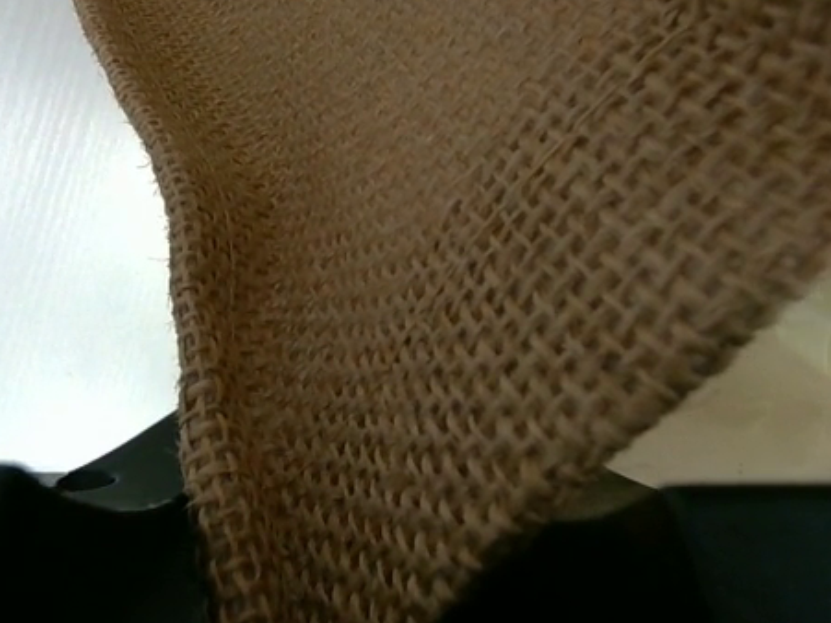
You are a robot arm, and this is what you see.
- Which direction and how far sideways to align the fingertips with the woven fabric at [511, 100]? Tell me briefly.
- Best guess: 0.018m to the right.
